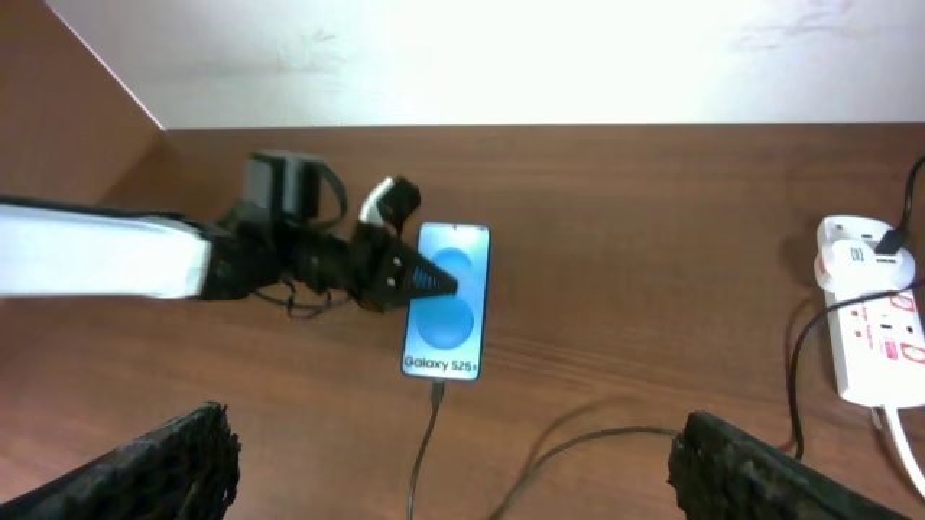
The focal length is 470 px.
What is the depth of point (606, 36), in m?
0.61
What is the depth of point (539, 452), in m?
0.46
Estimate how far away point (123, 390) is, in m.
0.62
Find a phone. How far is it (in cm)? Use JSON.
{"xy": [444, 330], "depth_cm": 46.5}
